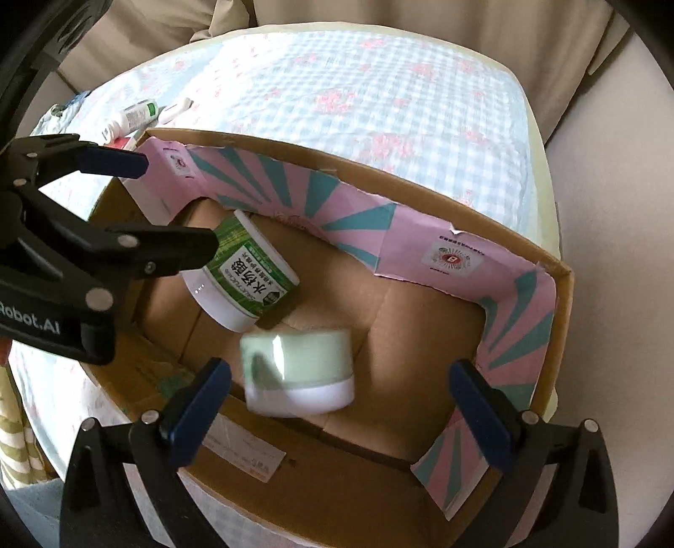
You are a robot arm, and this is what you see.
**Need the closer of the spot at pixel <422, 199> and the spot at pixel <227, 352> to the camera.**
the spot at pixel <422, 199>

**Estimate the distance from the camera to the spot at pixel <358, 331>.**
about 19.6 cm

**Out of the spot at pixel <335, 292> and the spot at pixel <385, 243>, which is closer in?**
the spot at pixel <385, 243>

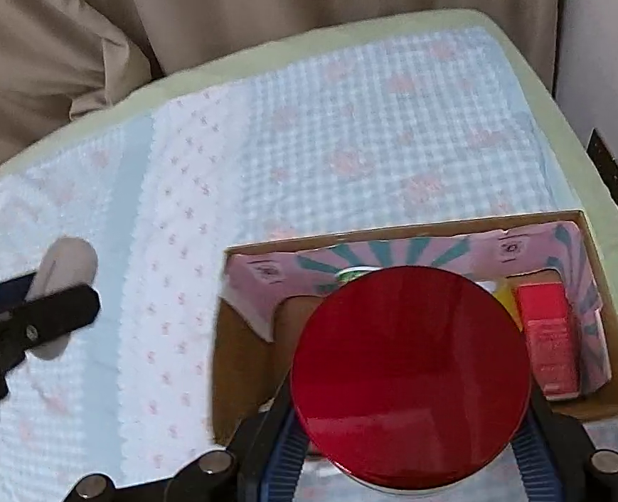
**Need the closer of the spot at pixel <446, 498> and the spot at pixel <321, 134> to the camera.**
the spot at pixel <446, 498>

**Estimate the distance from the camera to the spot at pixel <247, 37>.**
about 78.0 cm

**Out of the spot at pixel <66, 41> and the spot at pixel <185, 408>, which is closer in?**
the spot at pixel <185, 408>

